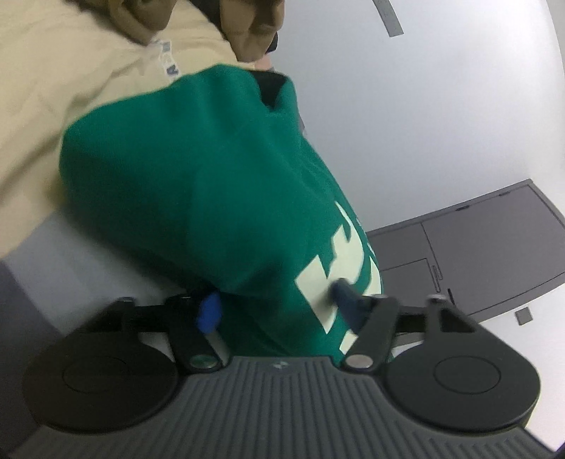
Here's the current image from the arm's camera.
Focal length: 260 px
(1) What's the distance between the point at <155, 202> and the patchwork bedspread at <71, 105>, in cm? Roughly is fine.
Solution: 10 centimeters.
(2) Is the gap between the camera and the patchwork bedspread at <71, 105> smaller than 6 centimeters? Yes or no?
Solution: No.
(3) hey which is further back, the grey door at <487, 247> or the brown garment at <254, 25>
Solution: The grey door.
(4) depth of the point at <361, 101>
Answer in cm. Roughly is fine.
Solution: 142 centimeters.
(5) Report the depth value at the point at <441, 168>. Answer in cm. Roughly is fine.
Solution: 162 centimeters.
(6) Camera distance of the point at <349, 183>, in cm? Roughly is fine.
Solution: 179 centimeters.
